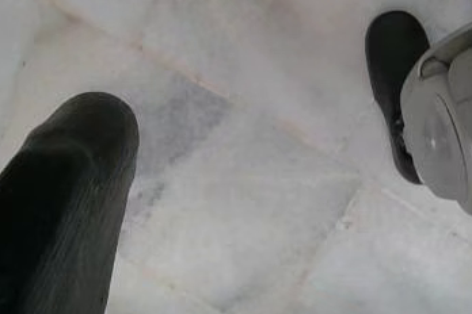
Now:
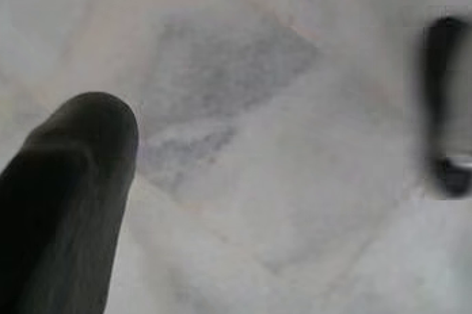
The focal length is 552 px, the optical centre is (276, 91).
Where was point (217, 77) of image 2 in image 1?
[140, 138]
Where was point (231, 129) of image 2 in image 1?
[160, 184]
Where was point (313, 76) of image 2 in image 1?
[228, 126]
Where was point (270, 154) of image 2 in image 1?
[201, 203]
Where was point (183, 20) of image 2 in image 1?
[101, 90]
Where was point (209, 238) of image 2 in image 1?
[158, 287]
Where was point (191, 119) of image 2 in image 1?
hidden
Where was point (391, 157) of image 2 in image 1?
[312, 192]
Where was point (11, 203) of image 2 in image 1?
on the gripper
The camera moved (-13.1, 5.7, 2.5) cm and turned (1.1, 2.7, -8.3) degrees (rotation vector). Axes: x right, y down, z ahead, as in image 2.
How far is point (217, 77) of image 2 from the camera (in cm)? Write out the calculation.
In image 1: (140, 138)
Lens distortion: small
Without the rotation = (140, 138) rotated by (-1.1, -2.7, 8.3) degrees = (106, 127)
Parallax in x = 106 - 217 = -111 px
Pixels from centre = 106 - 276 = -170 px
Depth = (focal length × move right - pixels from centre × move ahead) / parallax = (552 × (-13.1) - (-170) × 2.5) / (-111) = (-7231.2 - (-425)) / (-111) = -6806.2 / (-111) = 61.3 cm
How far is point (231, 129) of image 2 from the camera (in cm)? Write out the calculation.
In image 1: (160, 184)
Lens distortion: small
Without the rotation = (160, 184) rotated by (-1.1, -2.7, 8.3) degrees = (119, 176)
Parallax in x = 119 - 231 = -112 px
Pixels from centre = 119 - 276 = -157 px
Depth = (focal length × move right - pixels from centre × move ahead) / parallax = (552 × (-13.1) - (-157) × 2.5) / (-112) = (-7231.2 - (-392.5)) / (-112) = -6838.7 / (-112) = 61.1 cm
